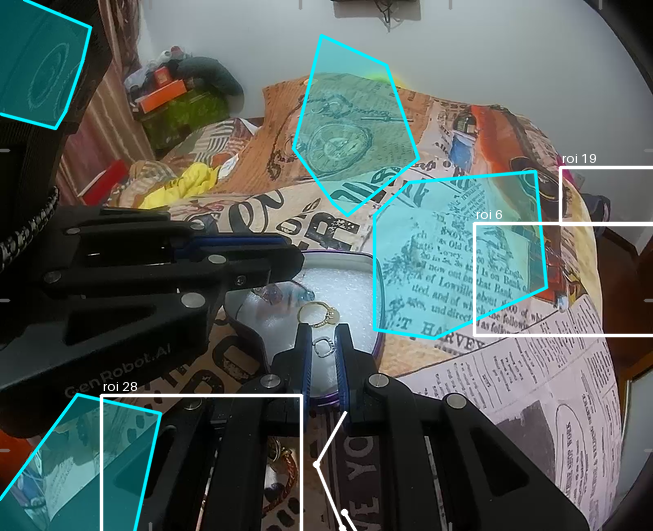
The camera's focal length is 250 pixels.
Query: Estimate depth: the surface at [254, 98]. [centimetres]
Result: ~130.0cm
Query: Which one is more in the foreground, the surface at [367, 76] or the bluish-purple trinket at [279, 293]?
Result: the bluish-purple trinket at [279, 293]
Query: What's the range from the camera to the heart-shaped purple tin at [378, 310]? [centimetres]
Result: ~14.0cm
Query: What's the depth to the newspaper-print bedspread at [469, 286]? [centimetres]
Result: ~16.5cm
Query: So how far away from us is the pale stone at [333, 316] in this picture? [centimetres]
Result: ~14.6cm
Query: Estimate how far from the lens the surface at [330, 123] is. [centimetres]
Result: ~44.6cm
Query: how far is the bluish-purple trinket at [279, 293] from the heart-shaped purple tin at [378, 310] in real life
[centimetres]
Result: ~6.3cm
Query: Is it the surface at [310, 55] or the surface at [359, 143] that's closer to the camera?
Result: the surface at [359, 143]
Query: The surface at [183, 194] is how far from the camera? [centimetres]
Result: ~47.3cm
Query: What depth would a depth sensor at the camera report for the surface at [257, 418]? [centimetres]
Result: ~6.2cm
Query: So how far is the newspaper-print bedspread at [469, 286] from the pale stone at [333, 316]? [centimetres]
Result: ~10.8cm
